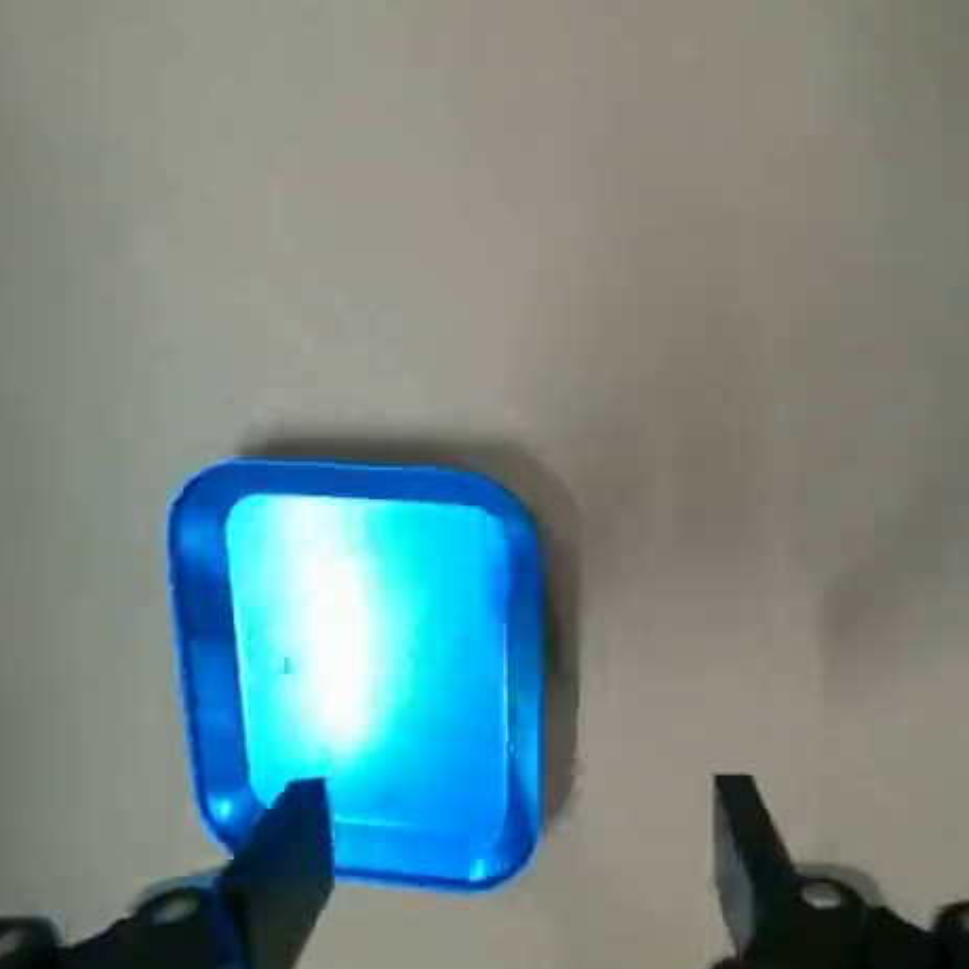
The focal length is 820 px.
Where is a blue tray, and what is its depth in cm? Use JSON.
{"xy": [357, 605], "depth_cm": 20.5}
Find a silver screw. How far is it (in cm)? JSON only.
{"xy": [820, 894], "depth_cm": 10.0}
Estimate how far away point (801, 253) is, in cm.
17.2
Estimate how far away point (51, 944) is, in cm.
10.0
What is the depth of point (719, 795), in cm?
13.4
